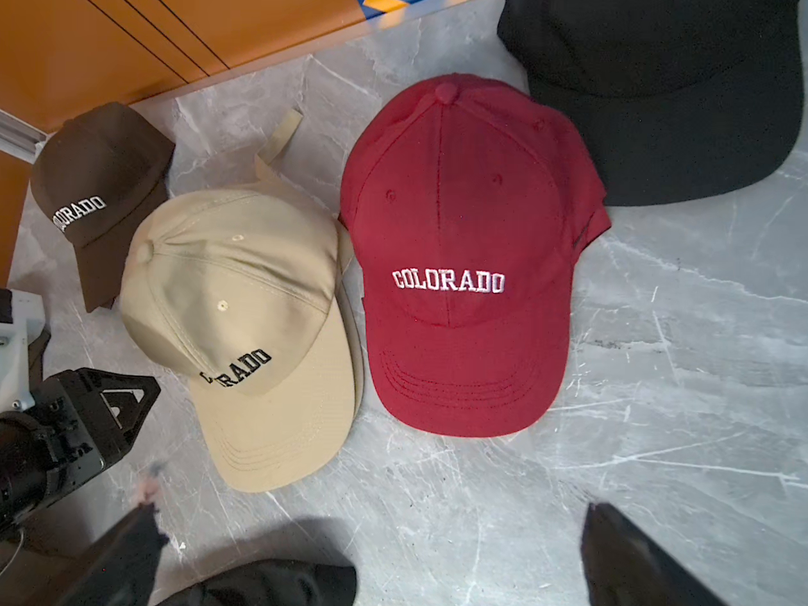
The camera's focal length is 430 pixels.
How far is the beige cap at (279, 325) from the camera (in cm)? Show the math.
Real size ≈ 22.4 cm
Edges: (193, 193), (348, 430)
Size in pixels = √((348 - 193)² + (430 - 193)²) = 283 px
Distance from the camera = focal length × real size / size in pixels = 430 × 22.4 / 283 = 34.0 cm
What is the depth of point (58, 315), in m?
0.586
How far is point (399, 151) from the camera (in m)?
0.294
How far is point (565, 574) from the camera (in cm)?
30.2
